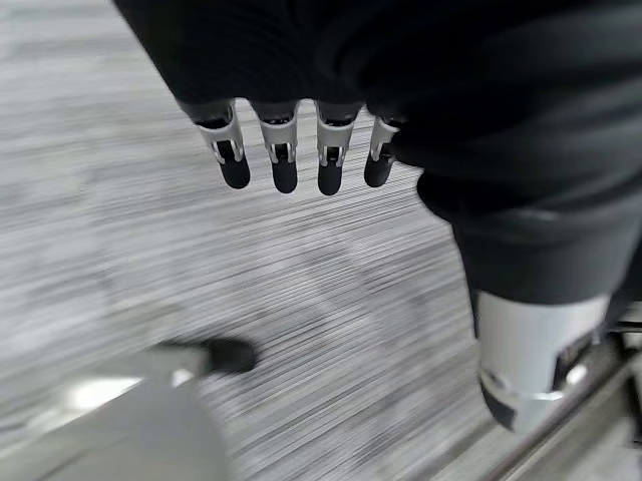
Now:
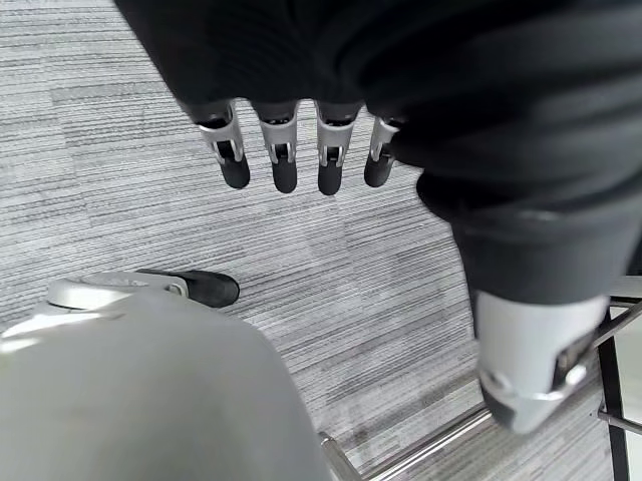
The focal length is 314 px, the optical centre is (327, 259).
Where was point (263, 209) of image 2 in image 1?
[278, 268]
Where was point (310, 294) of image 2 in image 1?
[329, 349]
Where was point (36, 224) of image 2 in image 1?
[56, 306]
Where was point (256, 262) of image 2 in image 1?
[274, 321]
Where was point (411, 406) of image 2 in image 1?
[442, 458]
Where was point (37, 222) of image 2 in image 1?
[57, 304]
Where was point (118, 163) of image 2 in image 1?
[138, 237]
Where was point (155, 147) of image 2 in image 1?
[173, 219]
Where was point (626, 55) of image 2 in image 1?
on the gripper
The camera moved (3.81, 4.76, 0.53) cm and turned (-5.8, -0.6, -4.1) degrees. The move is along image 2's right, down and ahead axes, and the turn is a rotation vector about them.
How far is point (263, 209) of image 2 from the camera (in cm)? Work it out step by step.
Same point in image 1: (278, 268)
Lens distortion: small
Corrected for the turn = (278, 268) rotated by (5.8, 0.6, 4.1) degrees = (282, 233)
Parallax in y = 233 - 209 = 24 px
Pixels from centre = 233 - 259 = -26 px
Depth = (focal length · move down - pixels from centre · move ahead) / parallax = (314 · 4.76 - (-26) · 0.53) / 24 = (1494.64 - (-13.78)) / 24 = 1508.42 / 24 = 62.9 cm
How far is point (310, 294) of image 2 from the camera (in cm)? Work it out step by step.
Same point in image 1: (329, 349)
Lens distortion: small
Corrected for the turn = (329, 349) rotated by (5.8, 0.6, 4.1) degrees = (327, 316)
Parallax in y = 316 - 294 = 22 px
Pixels from centre = 316 - 259 = 57 px
Depth = (focal length · move down - pixels from centre · move ahead) / parallax = (314 · 4.76 - 57 · 0.53) / 22 = (1494.64 - 30.21) / 22 = 1464.43 / 22 = 66.6 cm
